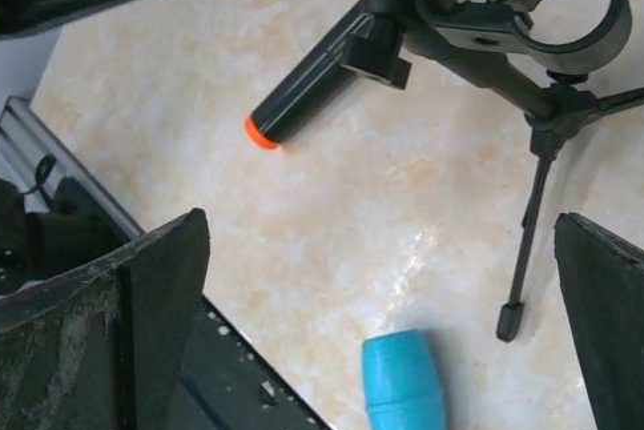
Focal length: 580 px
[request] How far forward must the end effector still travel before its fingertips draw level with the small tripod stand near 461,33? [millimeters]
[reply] ~46 mm.
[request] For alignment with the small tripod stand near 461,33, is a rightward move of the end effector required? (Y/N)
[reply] Y.
